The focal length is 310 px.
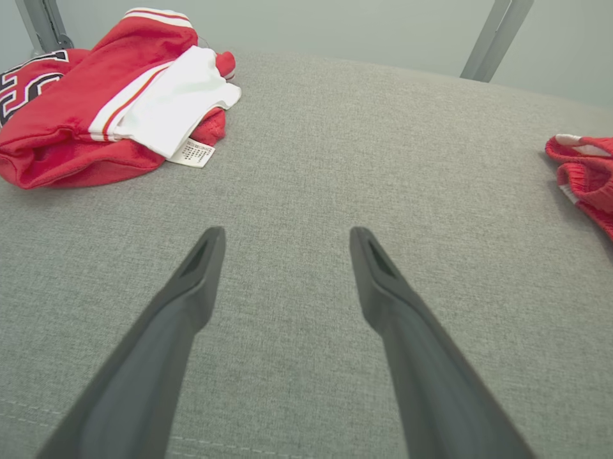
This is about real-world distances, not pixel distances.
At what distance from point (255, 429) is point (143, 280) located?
0.103 m

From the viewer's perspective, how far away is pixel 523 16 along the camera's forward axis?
2.091ft

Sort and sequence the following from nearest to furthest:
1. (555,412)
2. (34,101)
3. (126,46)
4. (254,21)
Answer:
(555,412)
(34,101)
(126,46)
(254,21)

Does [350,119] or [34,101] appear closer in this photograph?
[34,101]

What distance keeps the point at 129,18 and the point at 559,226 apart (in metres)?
0.402

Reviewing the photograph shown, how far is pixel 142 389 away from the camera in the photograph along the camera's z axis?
5.9 centimetres

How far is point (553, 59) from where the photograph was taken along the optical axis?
69.3cm

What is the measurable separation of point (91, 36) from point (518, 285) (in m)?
0.970

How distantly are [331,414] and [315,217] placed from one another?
12.0 cm

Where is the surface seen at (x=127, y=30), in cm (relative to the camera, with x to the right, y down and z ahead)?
(-16.2, -18.1, 25.7)

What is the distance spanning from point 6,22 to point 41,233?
2.127ft

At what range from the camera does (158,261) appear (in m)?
0.187

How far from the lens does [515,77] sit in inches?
28.69

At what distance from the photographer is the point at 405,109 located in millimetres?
334

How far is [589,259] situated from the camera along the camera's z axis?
0.769ft

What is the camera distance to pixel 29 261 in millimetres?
175

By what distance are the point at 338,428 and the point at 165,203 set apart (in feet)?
0.572

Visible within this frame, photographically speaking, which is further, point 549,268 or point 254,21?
point 254,21

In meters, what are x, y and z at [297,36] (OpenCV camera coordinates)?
(-0.020, -0.436, 0.682)

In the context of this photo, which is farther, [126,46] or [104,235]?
[126,46]

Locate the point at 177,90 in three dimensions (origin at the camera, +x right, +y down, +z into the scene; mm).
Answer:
(-111, -120, 253)

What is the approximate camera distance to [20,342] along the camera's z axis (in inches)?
6.04

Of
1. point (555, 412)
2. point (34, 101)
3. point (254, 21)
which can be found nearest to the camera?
point (555, 412)
